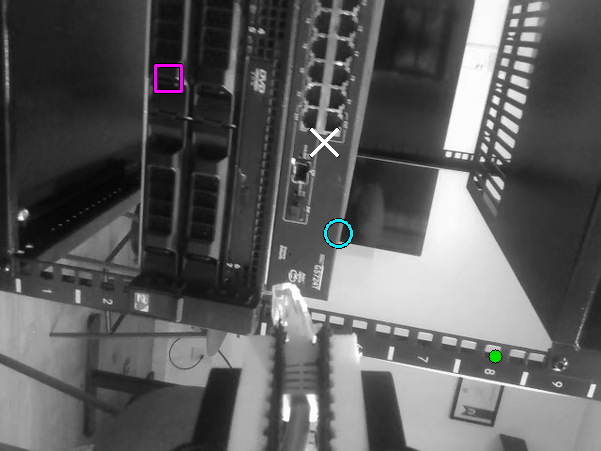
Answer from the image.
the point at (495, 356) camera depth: 0.387 metres
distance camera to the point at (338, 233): 0.380 metres
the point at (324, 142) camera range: 0.360 metres
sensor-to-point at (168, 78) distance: 0.343 metres
